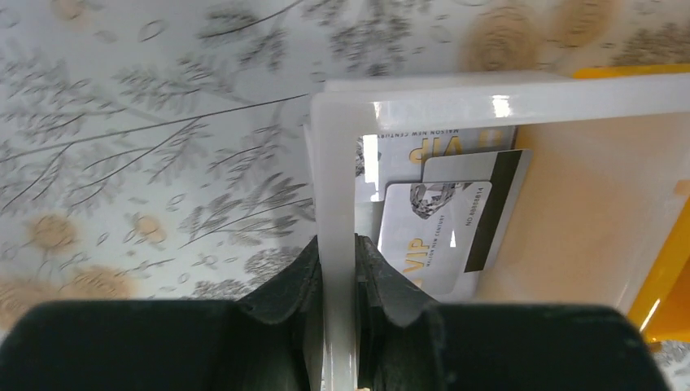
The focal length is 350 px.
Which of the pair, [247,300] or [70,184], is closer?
[247,300]

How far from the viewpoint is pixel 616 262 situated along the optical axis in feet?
0.462

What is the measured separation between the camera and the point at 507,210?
0.628ft

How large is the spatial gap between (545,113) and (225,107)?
12.6 centimetres

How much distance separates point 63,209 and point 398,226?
0.167 metres

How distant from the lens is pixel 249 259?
19.6 centimetres

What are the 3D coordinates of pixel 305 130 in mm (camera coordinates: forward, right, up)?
(166, -20, 32)

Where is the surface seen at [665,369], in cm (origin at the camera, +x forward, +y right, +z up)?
(32.0, 29.4, -15.7)

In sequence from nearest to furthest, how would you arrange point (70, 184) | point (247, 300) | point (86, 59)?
point (247, 300), point (86, 59), point (70, 184)

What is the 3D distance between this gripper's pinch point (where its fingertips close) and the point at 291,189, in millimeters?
47

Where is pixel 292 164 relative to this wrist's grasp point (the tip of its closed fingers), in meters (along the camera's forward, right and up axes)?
(0.024, -0.025, 0.036)

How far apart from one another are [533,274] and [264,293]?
159 millimetres

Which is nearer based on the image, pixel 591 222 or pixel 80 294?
pixel 591 222

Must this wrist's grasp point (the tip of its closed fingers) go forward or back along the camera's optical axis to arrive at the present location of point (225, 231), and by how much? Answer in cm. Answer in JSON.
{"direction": "forward", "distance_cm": 3.7}

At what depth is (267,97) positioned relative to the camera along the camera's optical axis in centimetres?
15.7

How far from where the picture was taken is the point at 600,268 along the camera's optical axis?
148 mm

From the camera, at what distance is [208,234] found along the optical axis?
0.185 m

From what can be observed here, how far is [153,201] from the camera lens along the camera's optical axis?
172 mm

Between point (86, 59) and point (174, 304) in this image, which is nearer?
point (174, 304)

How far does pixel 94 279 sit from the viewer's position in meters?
0.188

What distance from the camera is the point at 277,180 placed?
176 mm

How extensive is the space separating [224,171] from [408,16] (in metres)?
0.110

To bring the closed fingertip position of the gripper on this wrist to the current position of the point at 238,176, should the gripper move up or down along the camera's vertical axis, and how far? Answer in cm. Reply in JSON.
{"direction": "up", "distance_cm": 3.0}

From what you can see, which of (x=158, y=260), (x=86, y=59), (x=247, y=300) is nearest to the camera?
(x=247, y=300)

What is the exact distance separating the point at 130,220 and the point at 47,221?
38mm

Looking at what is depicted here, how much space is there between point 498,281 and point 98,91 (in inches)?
9.02

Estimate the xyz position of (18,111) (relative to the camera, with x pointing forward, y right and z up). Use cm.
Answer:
(14.5, -13.7, 3.7)
